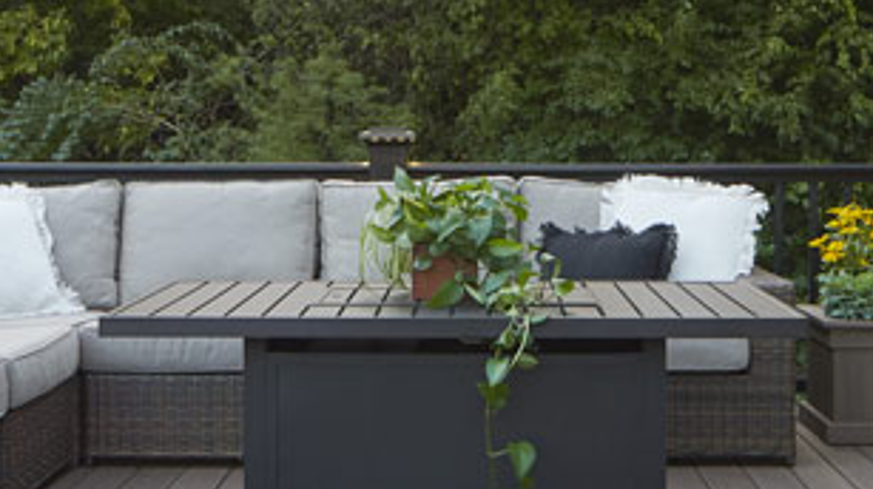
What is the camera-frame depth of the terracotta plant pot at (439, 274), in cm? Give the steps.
Edges: (410, 276), (476, 276)
Physical size parallel to the image plane ≈ 14.7 cm
Size in pixels = 476 - 410 = 66 px
Focal length ≈ 1430 px
Distance from the camera = focal length * physical size / size in pixels = 1430 * 14.7 / 66 = 318.5 cm
